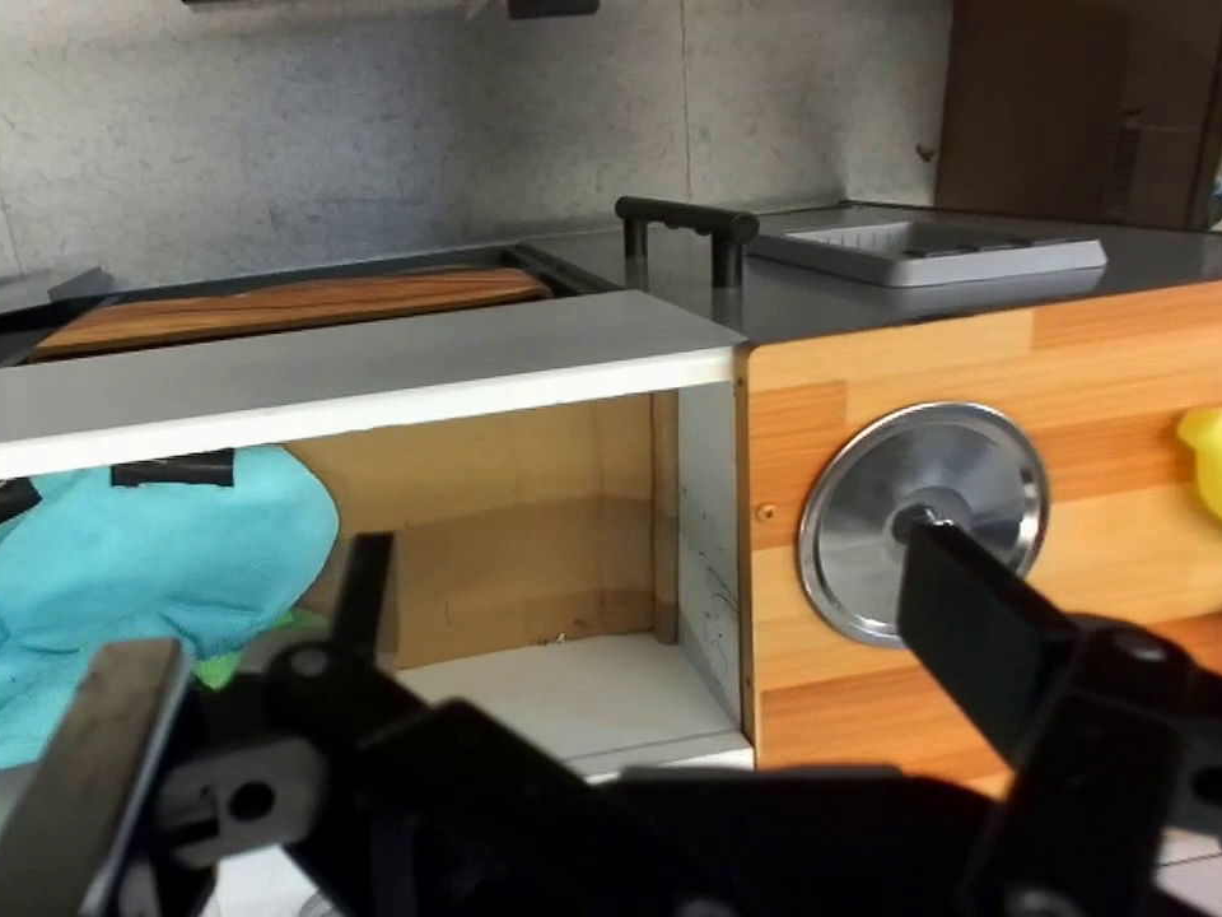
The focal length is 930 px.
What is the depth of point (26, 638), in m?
0.36
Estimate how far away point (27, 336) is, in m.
0.57
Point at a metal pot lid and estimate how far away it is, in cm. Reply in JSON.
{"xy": [938, 466], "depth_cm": 34.4}
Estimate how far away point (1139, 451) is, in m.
0.35
